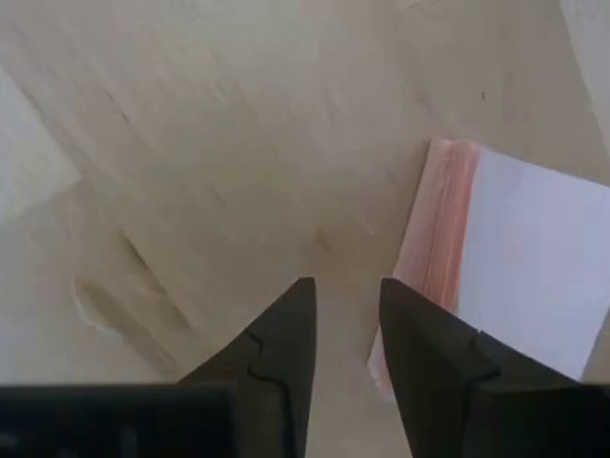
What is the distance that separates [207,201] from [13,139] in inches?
1.94

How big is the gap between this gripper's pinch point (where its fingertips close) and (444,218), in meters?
0.04

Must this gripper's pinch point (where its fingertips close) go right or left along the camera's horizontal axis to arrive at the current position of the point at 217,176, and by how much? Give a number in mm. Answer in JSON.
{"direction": "left", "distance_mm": 38}

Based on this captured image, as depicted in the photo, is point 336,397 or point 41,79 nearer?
point 41,79

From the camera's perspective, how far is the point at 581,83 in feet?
0.39

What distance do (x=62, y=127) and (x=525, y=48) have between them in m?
0.13

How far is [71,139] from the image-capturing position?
0.346 feet

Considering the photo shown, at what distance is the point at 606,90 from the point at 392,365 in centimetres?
10.5

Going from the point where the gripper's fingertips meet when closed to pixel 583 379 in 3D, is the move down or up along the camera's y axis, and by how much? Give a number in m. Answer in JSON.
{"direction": "down", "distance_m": 0.035}

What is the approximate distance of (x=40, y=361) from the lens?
11.7 cm

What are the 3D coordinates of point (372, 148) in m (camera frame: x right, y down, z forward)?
(0.019, -0.023, 0.116)

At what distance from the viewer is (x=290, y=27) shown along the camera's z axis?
0.11 metres

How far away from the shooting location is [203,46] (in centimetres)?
10.5

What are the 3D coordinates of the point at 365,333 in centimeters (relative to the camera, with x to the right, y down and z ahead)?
(1.9, 3.3, 12.8)

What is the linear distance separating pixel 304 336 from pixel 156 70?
7.7cm

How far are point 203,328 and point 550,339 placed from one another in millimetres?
111

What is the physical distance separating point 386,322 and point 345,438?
2.10 inches

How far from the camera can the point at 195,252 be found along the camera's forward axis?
11.6 centimetres

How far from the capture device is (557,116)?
12.1 centimetres

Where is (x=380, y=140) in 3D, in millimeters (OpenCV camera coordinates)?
(21, -25, 116)

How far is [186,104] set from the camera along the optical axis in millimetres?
107

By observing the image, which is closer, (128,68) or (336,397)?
(128,68)

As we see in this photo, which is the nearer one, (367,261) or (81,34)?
(81,34)

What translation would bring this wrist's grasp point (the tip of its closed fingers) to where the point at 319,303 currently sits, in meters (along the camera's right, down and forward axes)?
(-0.010, 0.004, 0.015)

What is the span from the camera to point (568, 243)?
12.5 cm
